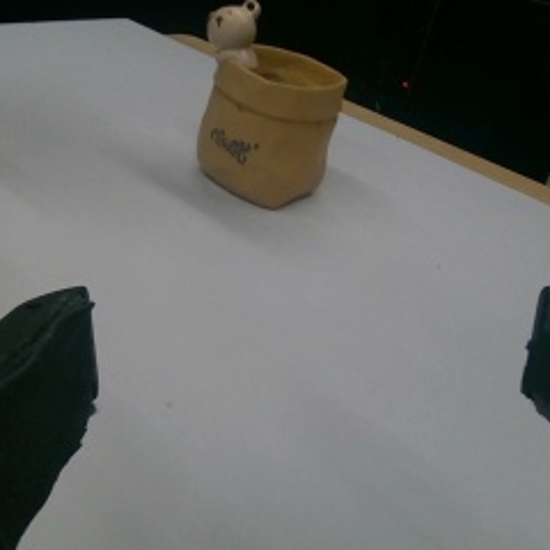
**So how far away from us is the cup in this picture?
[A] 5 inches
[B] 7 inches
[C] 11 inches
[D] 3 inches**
C

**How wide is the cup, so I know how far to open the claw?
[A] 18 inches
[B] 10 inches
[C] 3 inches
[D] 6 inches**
C

